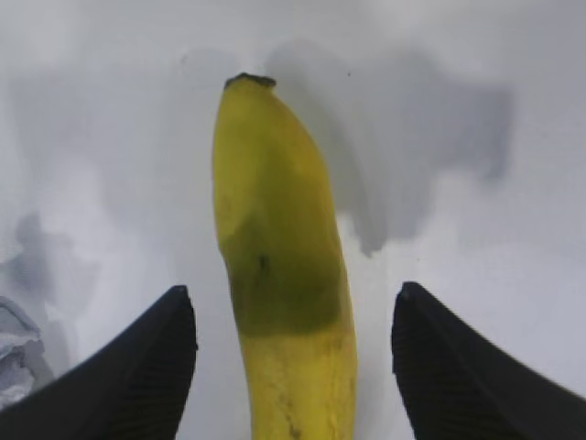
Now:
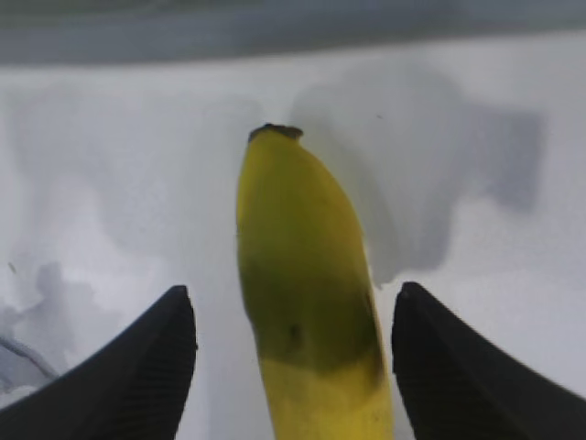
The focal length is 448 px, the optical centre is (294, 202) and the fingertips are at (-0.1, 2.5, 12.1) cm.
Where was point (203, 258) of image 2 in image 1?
[182, 216]
